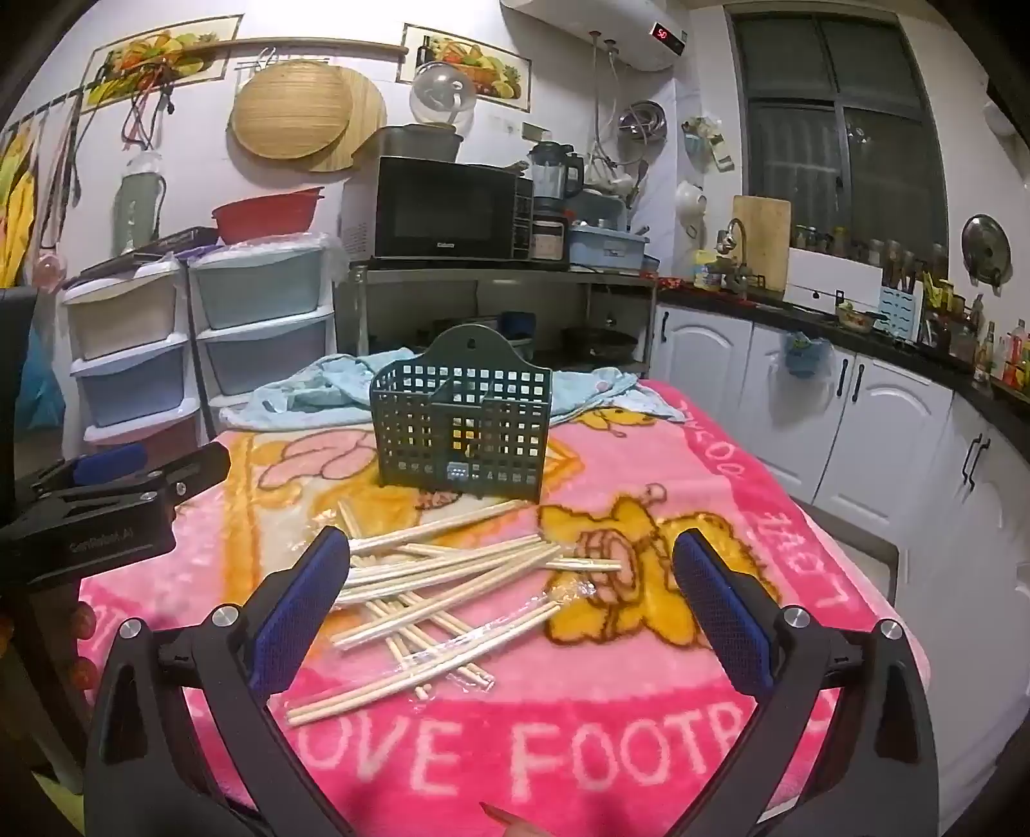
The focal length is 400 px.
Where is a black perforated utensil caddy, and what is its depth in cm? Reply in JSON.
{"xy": [459, 414], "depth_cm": 36.6}
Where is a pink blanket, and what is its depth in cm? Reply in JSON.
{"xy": [609, 716], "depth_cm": 18.0}
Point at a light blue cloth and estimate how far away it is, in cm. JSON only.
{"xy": [327, 393], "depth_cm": 57.8}
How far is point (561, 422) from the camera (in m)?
0.584
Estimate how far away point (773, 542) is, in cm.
32.5
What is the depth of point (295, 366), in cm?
83.5
